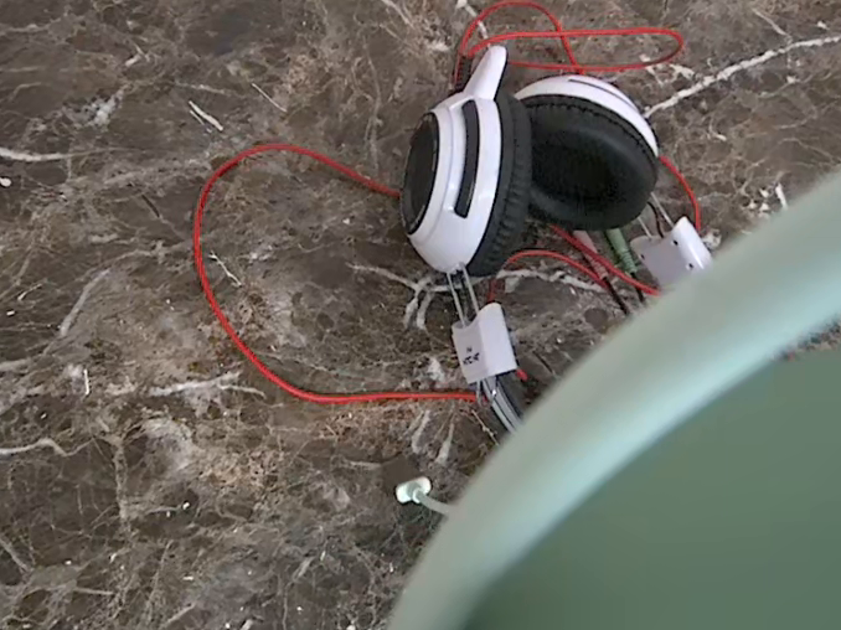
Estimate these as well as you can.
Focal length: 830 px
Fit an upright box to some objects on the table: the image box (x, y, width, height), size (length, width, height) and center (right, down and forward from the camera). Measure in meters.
- white and black headphones: [401, 45, 258, 233]; [0.140, 0.092, 0.099]; [0.050, -0.075, 0.485] m

